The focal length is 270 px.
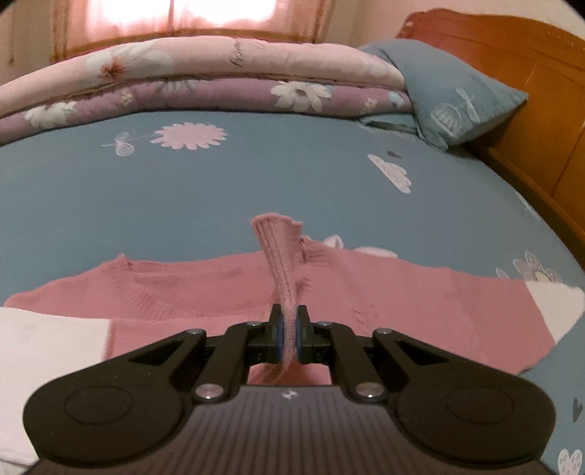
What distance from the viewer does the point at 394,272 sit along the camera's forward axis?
0.935 feet

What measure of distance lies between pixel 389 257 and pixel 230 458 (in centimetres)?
29.8

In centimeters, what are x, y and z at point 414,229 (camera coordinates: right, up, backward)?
(18.0, 2.5, -36.6)

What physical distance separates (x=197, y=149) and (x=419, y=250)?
15.44 inches

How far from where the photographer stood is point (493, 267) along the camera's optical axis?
0.340m

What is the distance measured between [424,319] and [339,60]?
0.703 meters

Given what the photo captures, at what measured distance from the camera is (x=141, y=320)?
20.5cm

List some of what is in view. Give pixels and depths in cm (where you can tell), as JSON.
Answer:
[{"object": "blue pillow", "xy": [450, 91], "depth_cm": 60.4}, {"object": "wooden headboard", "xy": [529, 91]}, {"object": "blue bedsheet", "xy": [256, 176], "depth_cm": 40.2}]

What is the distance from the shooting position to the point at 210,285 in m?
0.248

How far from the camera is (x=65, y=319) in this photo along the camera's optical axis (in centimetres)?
18.0

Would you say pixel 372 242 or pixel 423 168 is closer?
pixel 372 242

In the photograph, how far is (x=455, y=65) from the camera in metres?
0.616

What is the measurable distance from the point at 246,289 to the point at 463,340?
0.747 ft

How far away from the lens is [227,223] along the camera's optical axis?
1.036 feet

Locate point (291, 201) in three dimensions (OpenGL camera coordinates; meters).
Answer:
(0.003, 0.061, -0.367)

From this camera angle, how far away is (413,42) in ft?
2.408

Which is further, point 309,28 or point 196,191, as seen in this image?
point 309,28
